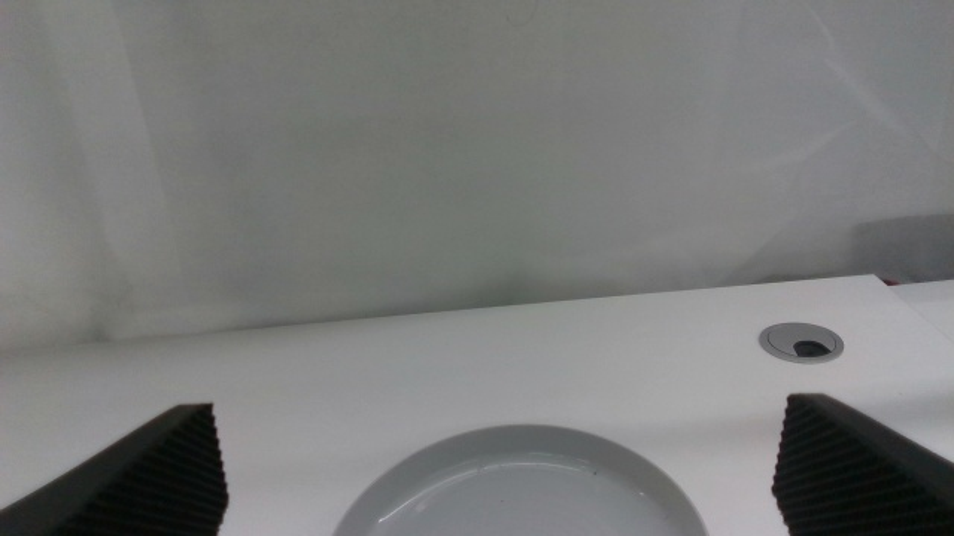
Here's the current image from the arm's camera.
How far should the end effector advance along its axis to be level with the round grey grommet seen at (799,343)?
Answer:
352 mm.
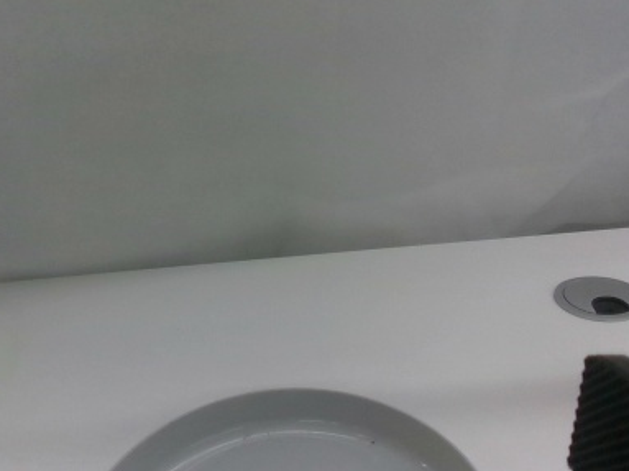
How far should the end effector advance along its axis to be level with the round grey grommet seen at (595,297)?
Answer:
354 mm.
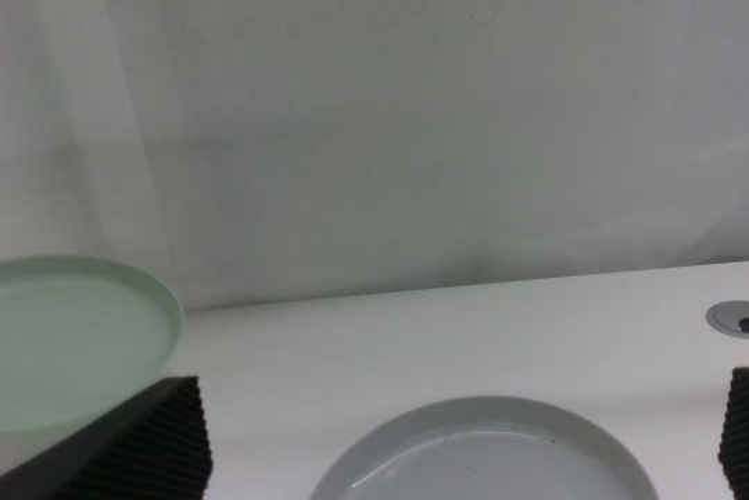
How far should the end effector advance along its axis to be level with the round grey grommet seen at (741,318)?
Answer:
355 mm.
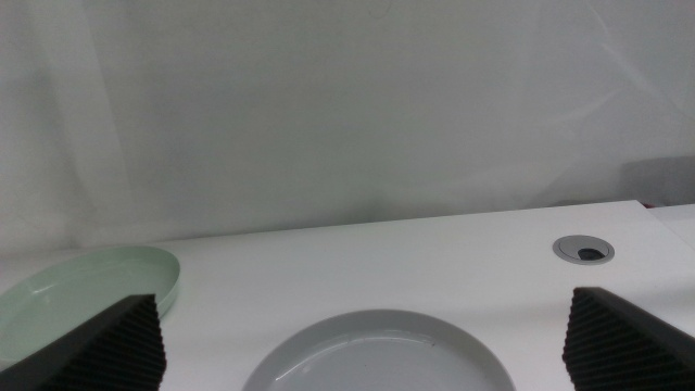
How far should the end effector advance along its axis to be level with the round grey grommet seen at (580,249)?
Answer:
355 mm.
